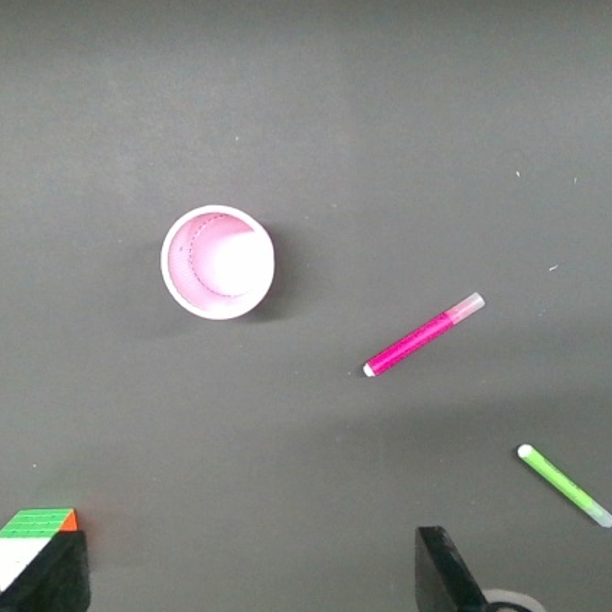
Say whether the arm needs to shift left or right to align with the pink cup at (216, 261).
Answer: left
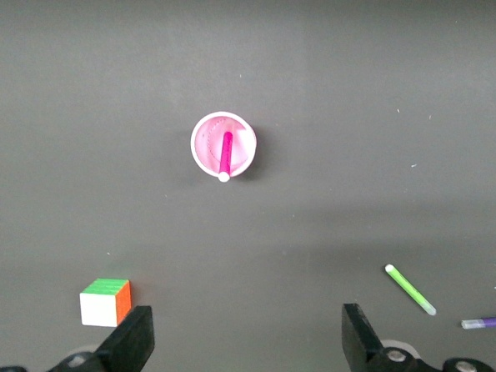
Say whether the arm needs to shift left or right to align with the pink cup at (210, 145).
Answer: left
